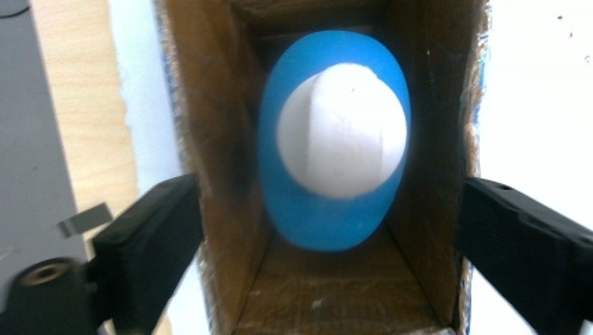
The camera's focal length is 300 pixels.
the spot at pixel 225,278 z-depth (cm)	13.0
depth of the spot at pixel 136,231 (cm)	6.3
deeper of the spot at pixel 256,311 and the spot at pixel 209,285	spot at pixel 256,311
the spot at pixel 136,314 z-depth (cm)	6.0
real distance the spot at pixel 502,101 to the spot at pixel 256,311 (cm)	25.4
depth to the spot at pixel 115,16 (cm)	27.0
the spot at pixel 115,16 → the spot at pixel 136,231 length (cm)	28.6
